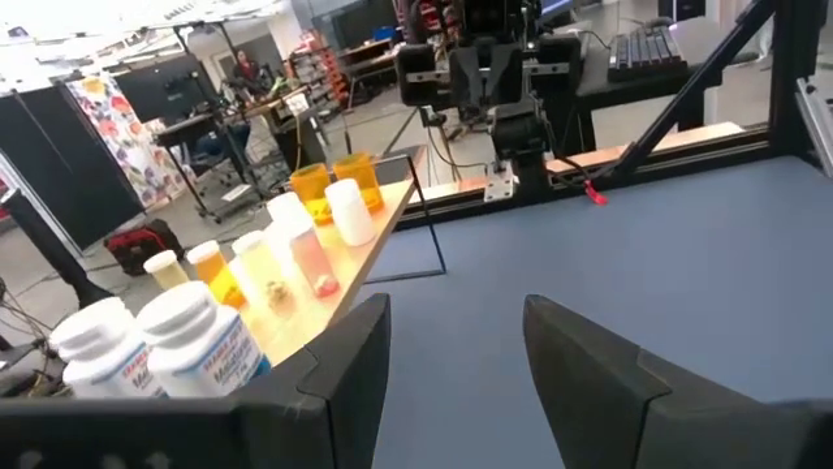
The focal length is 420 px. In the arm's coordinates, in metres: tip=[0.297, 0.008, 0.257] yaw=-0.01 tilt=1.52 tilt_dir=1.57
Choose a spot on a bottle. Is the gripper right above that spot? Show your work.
Bottle: pixel (206, 358)
Where the gripper would land: below the image
Offset right in the image ~ -0.144 m
Offset up in the image ~ 0.088 m
Image right, in the arm's axes = (cos(yaw), sin(yaw)) = (cos(-0.01), sin(-0.01)) = (1.000, -0.010)
Image up, in the arm's axes = (-sin(yaw), cos(yaw)) = (0.010, 1.000)
Move = offset right * image right + offset up * image up = -0.144 * (1.000, -0.010) + 0.088 * (0.010, 1.000) = (-0.143, 0.089) m
New position = tip + move = (0.297, 0.008) + (-0.143, 0.089) = (0.154, 0.097) m
Length of the move = sqrt((-0.143)**2 + 0.089**2) = 0.168 m
Lined up (within 0.02 m)? 0.168 >= 0.02, so no
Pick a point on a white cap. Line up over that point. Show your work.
White cap: pixel (163, 259)
Where the gripper would land: below the image
Offset right in the image ~ -0.260 m
Offset up in the image ~ 0.244 m
Image right, in the arm's axes = (cos(yaw), sin(yaw)) = (cos(-0.01), sin(-0.01)) = (1.000, -0.010)
Image up, in the arm's axes = (-sin(yaw), cos(yaw)) = (0.010, 1.000)
Move = offset right * image right + offset up * image up = -0.260 * (1.000, -0.010) + 0.244 * (0.010, 1.000) = (-0.258, 0.247) m
New position = tip + move = (0.297, 0.008) + (-0.258, 0.247) = (0.039, 0.255) m
Length of the move = sqrt((-0.258)**2 + 0.247**2) = 0.357 m
Lined up to begin with (within 0.02 m)? 0.357 >= 0.02, so no
